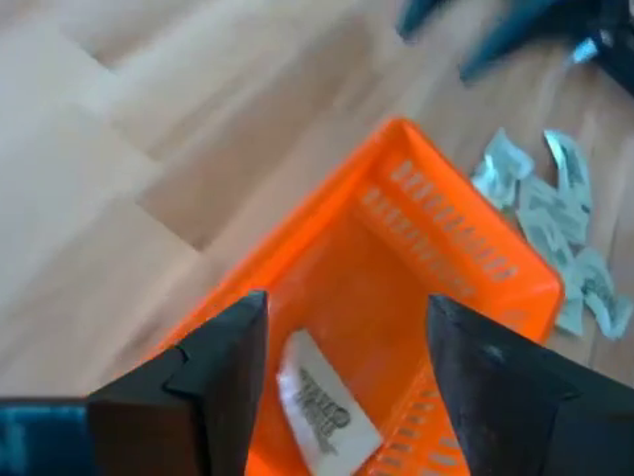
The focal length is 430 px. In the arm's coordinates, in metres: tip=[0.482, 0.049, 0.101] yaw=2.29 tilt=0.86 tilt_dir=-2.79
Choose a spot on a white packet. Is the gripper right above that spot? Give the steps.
White packet: pixel (336, 435)
Spot straight below the gripper: (257, 369)
Offset right in the picture ≈ 0.034 m
Offset up in the picture ≈ -0.026 m
Picture right, in the arm's axes = (cos(yaw), sin(yaw)) = (cos(2.29), sin(2.29)) = (-0.659, 0.752)
Picture up, in the arm's axes = (-sin(yaw), cos(yaw)) = (-0.752, -0.659)
Move = offset right · picture right + offset up · picture up = 0.034 · (-0.659, 0.752) + (-0.026) · (-0.752, -0.659) = (-0.003, 0.043) m
New position = tip + move = (0.482, 0.049) + (-0.003, 0.043) = (0.479, 0.092) m
Length of the move = √((-0.003)² + 0.043²) = 0.043 m
Lined up (within 0.02 m)? 0.043 ≥ 0.02, so no
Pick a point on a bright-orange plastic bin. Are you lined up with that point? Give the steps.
Bright-orange plastic bin: pixel (398, 237)
Spot straight below the gripper: (257, 369)
Offset right in the picture ≈ 0.068 m
Offset up in the picture ≈ 0.070 m
Picture right, in the arm's axes = (cos(yaw), sin(yaw)) = (cos(2.29), sin(2.29)) = (-0.659, 0.752)
Picture up, in the arm's axes = (-sin(yaw), cos(yaw)) = (-0.752, -0.659)
Move = offset right · picture right + offset up · picture up = 0.068 · (-0.659, 0.752) + 0.070 · (-0.752, -0.659) = (-0.097, 0.005) m
New position = tip + move = (0.482, 0.049) + (-0.097, 0.005) = (0.385, 0.054) m
Length of the move = √((-0.097)² + 0.005²) = 0.097 m
Lined up (within 0.02 m)? 0.097 ≥ 0.02, so no
